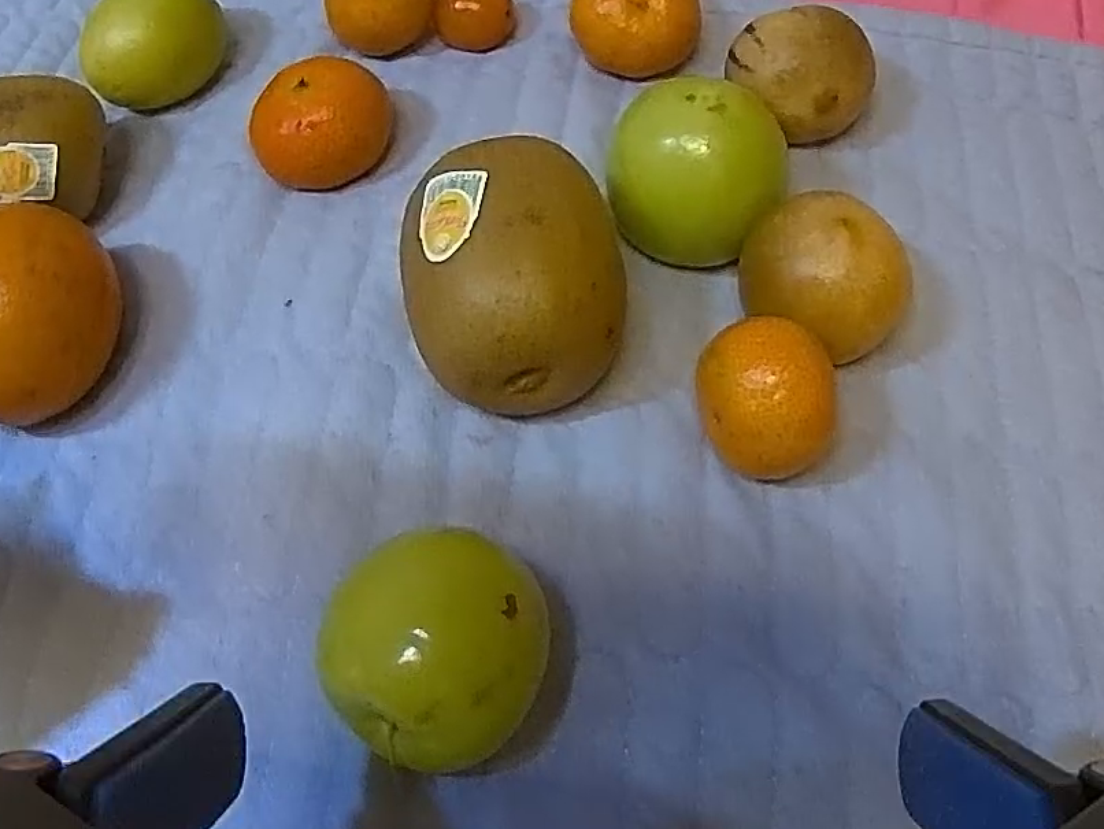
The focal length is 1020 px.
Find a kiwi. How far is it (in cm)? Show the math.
Location: (515, 282)
Opposite edges: (490, 138), (536, 414)
Span in pixels = √((536 - 490)² + (414 - 138)²) = 280 px
Actual span ≈ 6.6 cm
Distance = focal length · actual span / span in pixels = 1020 · 6.6 / 280 = 24.0 cm
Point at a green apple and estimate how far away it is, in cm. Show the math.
Location: (432, 647)
Opposite edges: (367, 746), (500, 547)
Span in pixels = √((500 - 367)² + (746 - 547)²) = 239 px
Actual span ≈ 4.7 cm
Distance = focal length · actual span / span in pixels = 1020 · 4.7 / 239 = 20.1 cm
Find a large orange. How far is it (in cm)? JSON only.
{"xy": [21, 295], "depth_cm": 22.1}
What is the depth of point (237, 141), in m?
0.294
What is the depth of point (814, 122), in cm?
27.9
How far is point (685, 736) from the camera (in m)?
0.213
